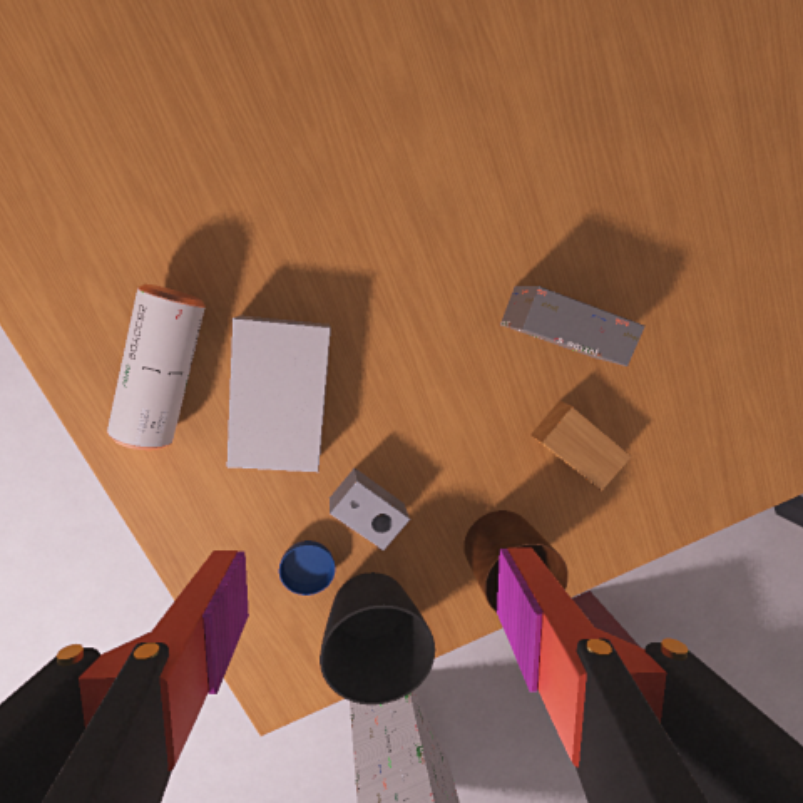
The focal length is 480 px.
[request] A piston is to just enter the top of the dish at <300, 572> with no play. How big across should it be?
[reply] approx. 0.054 m
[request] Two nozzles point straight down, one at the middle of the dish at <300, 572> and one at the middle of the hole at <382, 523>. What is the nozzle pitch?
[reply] approx. 0.092 m
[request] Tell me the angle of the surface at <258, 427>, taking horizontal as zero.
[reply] approx. 0°
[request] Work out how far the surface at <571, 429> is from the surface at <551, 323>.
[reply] approx. 0.116 m
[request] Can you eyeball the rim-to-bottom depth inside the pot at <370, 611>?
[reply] approx. 0.071 m
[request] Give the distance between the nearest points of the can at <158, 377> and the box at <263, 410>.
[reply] approx. 0.026 m
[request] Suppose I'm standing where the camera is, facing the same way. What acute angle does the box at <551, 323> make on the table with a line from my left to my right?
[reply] approx. 19°
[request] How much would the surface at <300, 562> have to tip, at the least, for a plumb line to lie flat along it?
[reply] approx. 90°
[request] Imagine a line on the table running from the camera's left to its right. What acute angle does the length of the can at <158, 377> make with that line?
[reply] approx. 72°
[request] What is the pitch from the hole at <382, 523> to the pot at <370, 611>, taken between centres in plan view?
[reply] approx. 0.115 m
